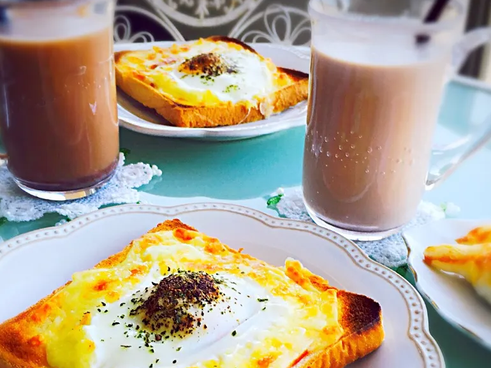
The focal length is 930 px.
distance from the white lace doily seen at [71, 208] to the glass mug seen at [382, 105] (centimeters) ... 17.2
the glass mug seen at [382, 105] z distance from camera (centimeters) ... 42.1
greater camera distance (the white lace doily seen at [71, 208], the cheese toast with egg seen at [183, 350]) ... white lace doily
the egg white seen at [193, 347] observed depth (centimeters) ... 37.2
